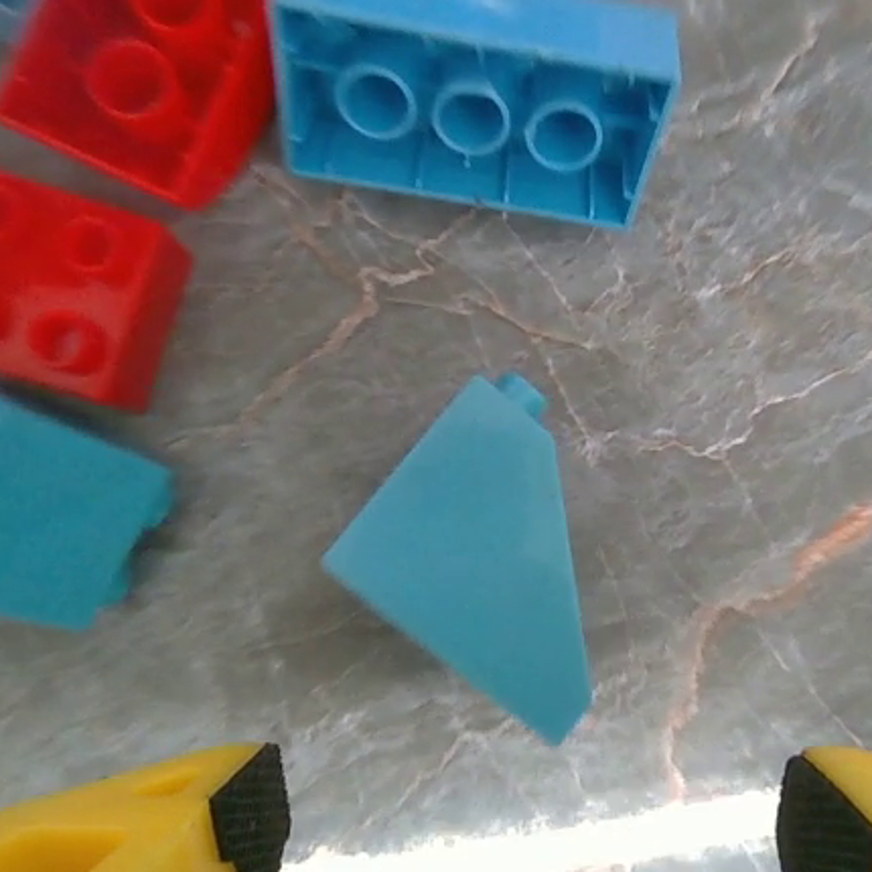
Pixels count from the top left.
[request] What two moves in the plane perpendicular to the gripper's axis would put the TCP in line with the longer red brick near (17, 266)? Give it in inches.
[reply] To line the gripper up with the longer red brick near (17, 266) in its own frame, it should move 3.3 in to the left and 1.9 in up.
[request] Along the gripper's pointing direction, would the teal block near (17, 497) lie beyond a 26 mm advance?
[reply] yes
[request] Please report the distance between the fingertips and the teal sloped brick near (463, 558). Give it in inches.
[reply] About 1.6 in from the teal sloped brick near (463, 558).
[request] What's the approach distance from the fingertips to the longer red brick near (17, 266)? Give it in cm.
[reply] Still 6.1 cm.
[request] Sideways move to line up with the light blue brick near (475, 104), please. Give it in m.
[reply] Just about 0.011 m to the left.
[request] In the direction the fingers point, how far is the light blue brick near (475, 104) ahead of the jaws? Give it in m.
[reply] 0.084 m ahead.
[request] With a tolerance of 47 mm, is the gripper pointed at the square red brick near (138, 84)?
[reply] no
